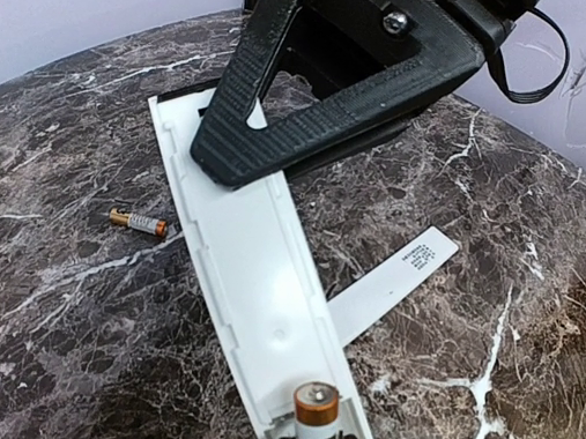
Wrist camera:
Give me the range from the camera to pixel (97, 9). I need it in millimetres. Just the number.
488
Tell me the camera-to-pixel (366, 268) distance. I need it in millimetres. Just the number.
268
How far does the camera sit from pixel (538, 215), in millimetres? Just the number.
348
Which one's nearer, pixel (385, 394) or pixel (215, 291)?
pixel (215, 291)
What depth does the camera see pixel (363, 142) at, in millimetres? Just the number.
134
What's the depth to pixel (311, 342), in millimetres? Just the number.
96
